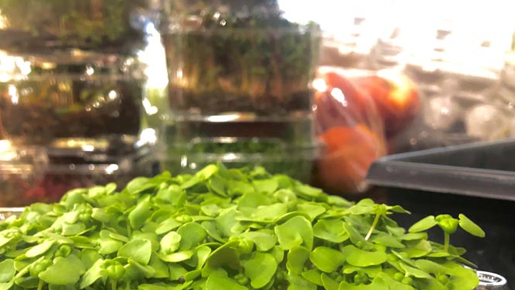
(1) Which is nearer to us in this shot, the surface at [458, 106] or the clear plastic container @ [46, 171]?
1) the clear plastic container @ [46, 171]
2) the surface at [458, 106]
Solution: 1
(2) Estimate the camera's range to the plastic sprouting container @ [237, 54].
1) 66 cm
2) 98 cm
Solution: 1
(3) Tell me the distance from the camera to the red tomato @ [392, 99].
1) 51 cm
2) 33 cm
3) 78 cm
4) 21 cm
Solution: 3
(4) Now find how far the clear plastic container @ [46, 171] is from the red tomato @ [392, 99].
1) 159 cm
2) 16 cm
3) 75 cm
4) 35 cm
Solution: 4
